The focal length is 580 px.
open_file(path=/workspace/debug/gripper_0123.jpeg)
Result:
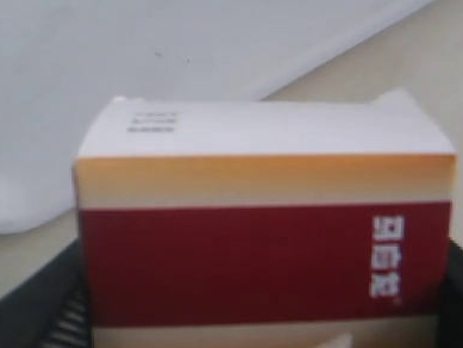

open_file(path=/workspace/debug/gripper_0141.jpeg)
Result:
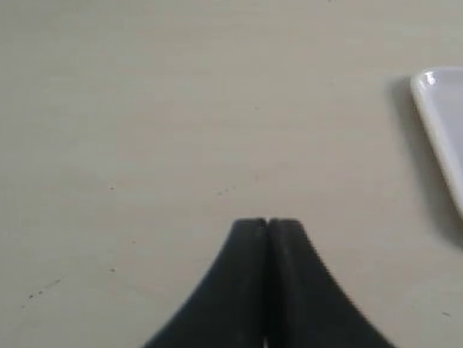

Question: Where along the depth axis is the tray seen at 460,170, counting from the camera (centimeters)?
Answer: 39.0 centimeters

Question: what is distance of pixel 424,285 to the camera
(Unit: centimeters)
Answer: 32.5 centimeters

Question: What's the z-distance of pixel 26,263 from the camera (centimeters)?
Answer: 34.3 centimeters

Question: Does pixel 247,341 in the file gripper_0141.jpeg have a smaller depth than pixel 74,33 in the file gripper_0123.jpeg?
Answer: Yes

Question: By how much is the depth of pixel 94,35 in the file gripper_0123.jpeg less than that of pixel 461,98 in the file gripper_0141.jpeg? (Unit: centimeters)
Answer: 22.5 centimeters

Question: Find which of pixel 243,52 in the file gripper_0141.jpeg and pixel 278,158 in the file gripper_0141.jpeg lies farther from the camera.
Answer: Pixel 243,52 in the file gripper_0141.jpeg

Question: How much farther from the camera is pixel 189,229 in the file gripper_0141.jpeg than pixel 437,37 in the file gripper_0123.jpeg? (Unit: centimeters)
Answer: 12.4 centimeters

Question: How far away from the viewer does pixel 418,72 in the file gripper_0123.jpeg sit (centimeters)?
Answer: 23.6 centimeters

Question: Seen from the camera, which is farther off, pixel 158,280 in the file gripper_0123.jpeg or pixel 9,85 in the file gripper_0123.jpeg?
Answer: Pixel 9,85 in the file gripper_0123.jpeg

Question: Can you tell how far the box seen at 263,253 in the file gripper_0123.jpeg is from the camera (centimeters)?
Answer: 9.2 centimeters

